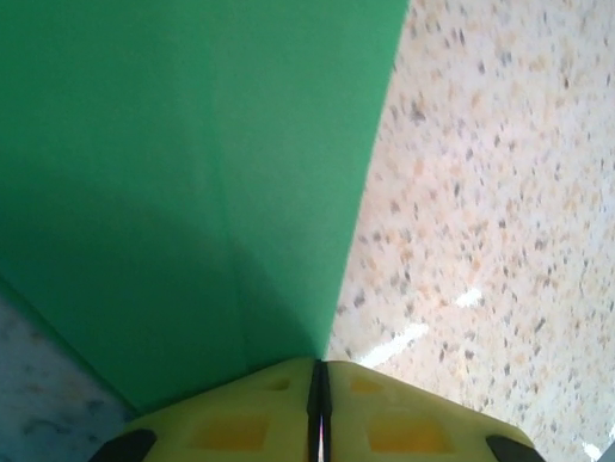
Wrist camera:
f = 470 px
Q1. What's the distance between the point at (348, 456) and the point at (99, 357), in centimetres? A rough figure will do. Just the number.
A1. 4

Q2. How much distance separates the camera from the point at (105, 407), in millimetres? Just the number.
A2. 73

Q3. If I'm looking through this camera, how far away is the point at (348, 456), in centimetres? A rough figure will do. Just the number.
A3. 6

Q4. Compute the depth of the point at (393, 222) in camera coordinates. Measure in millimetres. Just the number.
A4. 97

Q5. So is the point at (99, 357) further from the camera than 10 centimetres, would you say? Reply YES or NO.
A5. NO

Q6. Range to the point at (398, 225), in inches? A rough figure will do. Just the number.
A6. 4

